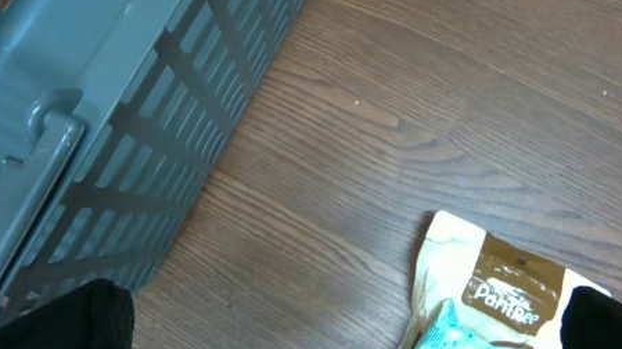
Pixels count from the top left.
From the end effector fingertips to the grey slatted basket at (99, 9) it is 429 millimeters.
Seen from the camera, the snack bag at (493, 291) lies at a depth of 351 millimeters.
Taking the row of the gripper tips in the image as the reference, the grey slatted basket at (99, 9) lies above it.
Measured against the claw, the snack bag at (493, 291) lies right.
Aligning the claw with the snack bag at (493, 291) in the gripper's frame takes 119 millimeters right and 183 millimeters down.
